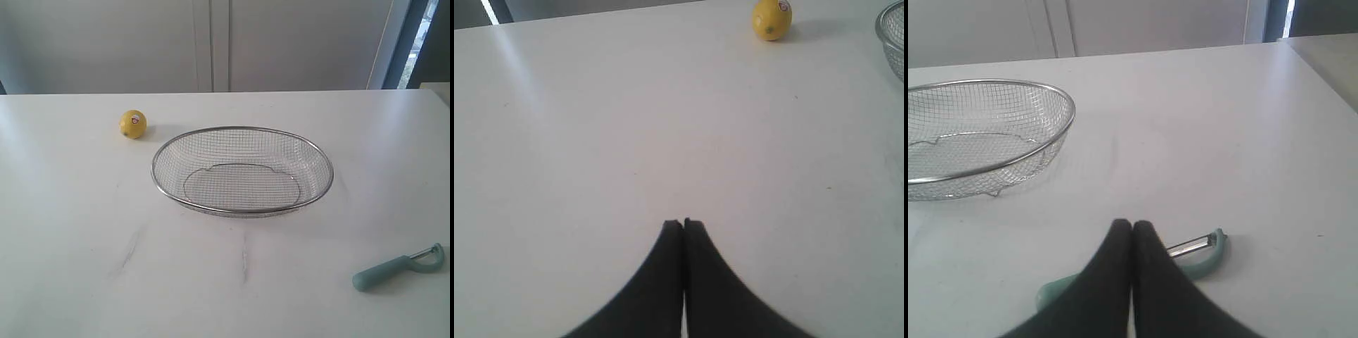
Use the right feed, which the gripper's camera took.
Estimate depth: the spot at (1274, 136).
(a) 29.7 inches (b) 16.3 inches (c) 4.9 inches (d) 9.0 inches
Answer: b
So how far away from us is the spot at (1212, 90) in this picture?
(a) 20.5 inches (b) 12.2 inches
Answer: a
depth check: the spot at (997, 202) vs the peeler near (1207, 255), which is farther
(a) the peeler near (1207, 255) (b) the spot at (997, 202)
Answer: b
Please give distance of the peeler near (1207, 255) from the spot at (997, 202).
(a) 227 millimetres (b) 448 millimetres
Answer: a
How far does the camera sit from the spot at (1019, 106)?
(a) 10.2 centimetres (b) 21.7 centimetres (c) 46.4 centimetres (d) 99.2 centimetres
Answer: c
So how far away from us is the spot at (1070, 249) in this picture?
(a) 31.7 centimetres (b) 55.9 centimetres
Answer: a
